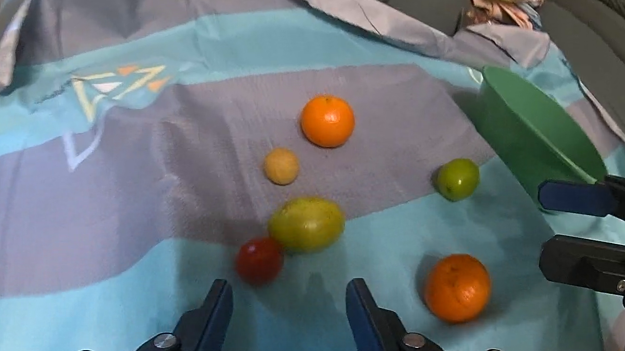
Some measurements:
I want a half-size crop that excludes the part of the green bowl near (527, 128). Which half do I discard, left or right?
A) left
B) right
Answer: B
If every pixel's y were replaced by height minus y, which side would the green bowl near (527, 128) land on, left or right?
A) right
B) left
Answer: A
